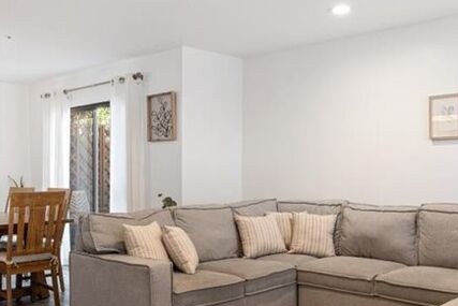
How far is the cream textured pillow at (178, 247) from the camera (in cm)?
383.9
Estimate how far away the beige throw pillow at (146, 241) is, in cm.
375.8
